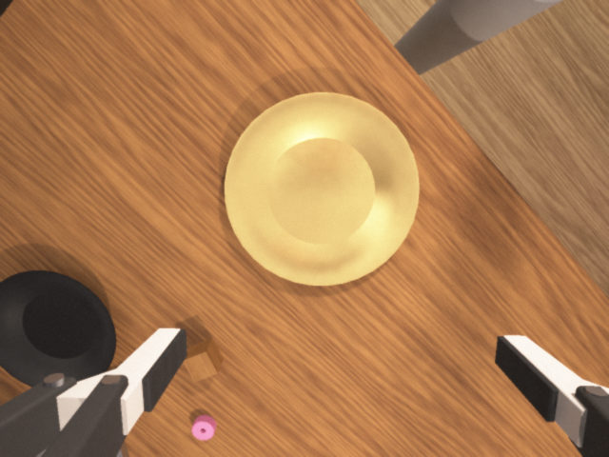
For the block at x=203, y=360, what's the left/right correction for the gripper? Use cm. left 13.8 cm
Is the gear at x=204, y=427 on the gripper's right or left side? left
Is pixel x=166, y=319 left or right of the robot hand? left
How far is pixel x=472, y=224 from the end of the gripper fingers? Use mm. 359 mm
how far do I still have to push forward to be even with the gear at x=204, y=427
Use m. 0.315 m
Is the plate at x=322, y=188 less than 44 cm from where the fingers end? yes
